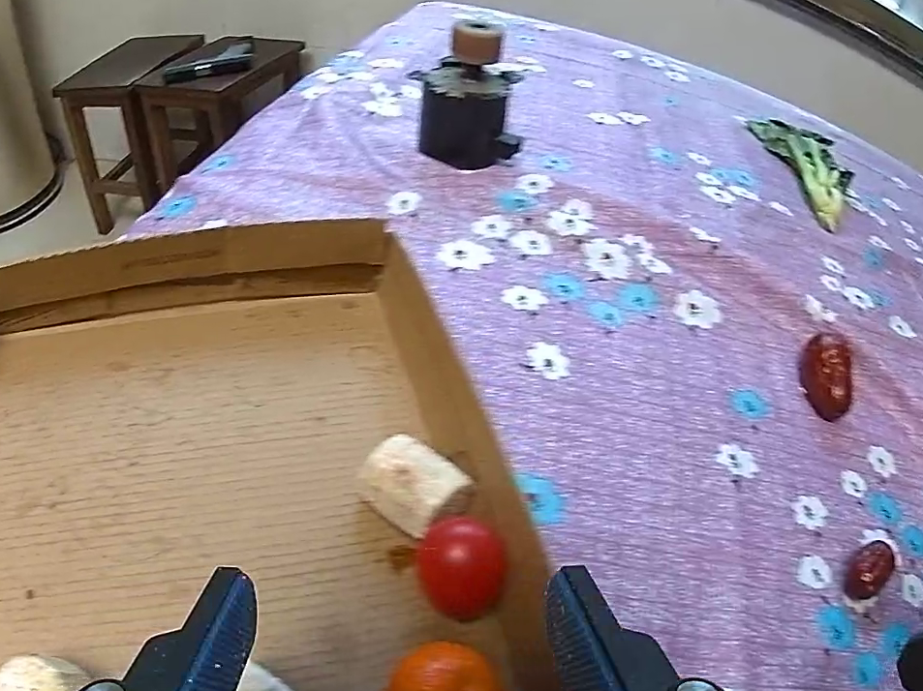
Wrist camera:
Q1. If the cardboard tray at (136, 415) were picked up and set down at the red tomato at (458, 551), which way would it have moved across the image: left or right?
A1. Right.

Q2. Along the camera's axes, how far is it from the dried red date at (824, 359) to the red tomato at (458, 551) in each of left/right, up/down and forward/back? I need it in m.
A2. Left: 0.201 m, down: 0.072 m, back: 0.073 m.

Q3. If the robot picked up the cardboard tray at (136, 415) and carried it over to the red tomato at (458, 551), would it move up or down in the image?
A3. Down.

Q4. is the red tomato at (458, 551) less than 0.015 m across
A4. No.

